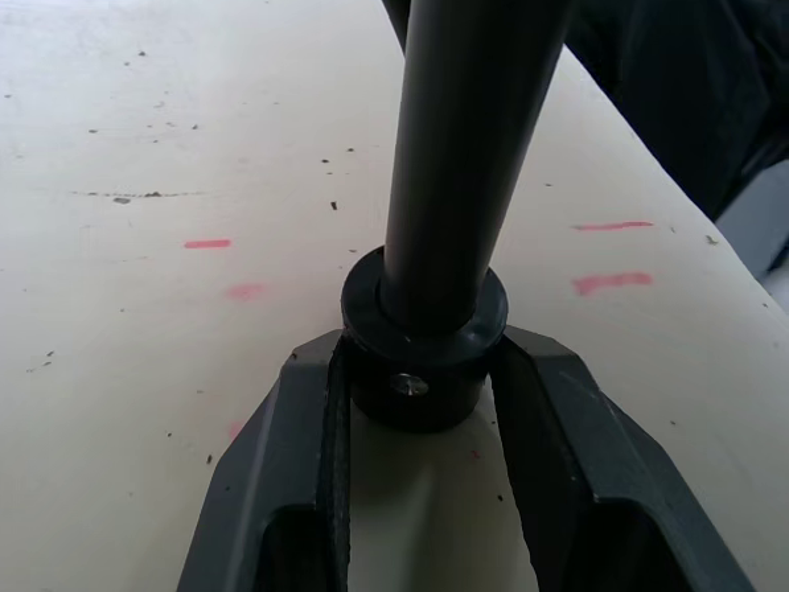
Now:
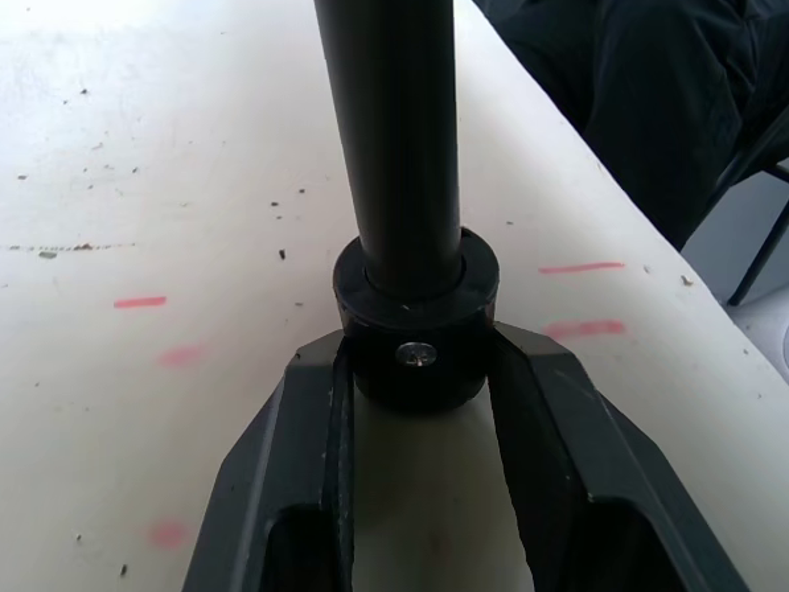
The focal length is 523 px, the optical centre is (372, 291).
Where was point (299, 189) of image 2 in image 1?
[348, 148]
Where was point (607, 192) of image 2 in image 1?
[638, 158]
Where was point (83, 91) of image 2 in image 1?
[141, 54]
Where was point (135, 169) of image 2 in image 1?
[195, 126]
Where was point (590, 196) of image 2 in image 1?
[622, 162]
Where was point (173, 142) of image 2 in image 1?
[228, 102]
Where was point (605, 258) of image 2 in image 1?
[636, 218]
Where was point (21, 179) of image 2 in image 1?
[92, 132]
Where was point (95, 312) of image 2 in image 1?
[168, 251]
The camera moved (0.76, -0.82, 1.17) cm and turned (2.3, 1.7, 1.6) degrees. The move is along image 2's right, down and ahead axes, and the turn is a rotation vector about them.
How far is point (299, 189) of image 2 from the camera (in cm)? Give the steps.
In image 1: (348, 148)
Lens distortion: small
With the camera's turn undone = (348, 148) rotated by (-2.3, -1.7, -1.6) degrees = (329, 171)
Parallax in x = 329 - 299 = 30 px
Pixels from centre = 329 - 372 = -43 px
Depth = (focal length * move right - pixels from centre * move ahead) / parallax = (523 * 0.76 - (-43) * 1.17) / 30 = (397.48 - (-50.31)) / 30 = 447.79 / 30 = 14.9 cm
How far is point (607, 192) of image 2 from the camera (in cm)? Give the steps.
In image 1: (638, 158)
Lens distortion: small
With the camera's turn undone = (638, 158) rotated by (-2.3, -1.7, -1.6) degrees = (613, 175)
Parallax in y = 175 - 192 = -17 px
Pixels from centre = 175 - 291 = -116 px
Depth = (focal length * move down - pixels from centre * move ahead) / parallax = (523 * (-0.82) - (-116) * 1.17) / (-17) = (-428.86 - (-135.72)) / (-17) = -293.14 / (-17) = 17.2 cm
